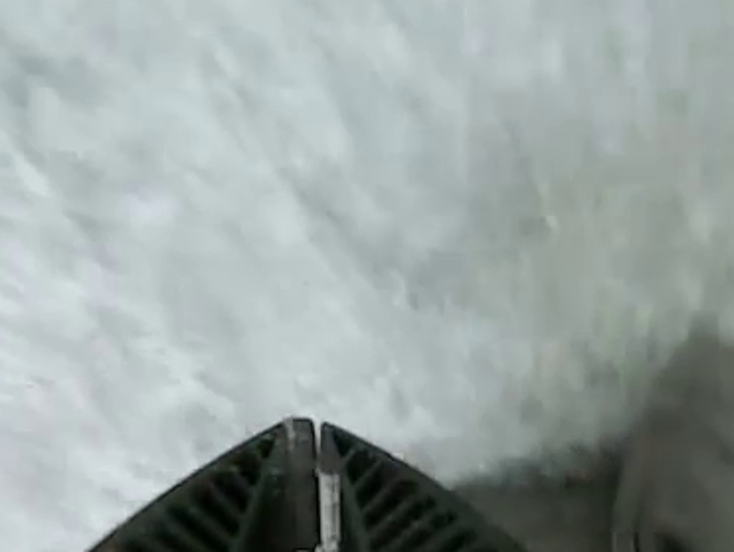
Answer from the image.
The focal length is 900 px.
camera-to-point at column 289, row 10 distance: 15 centimeters.
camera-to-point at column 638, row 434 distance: 18 centimeters.
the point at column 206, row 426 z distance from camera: 17 centimeters.
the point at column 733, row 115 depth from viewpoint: 17 centimeters.
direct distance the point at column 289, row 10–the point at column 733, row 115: 8 centimeters.
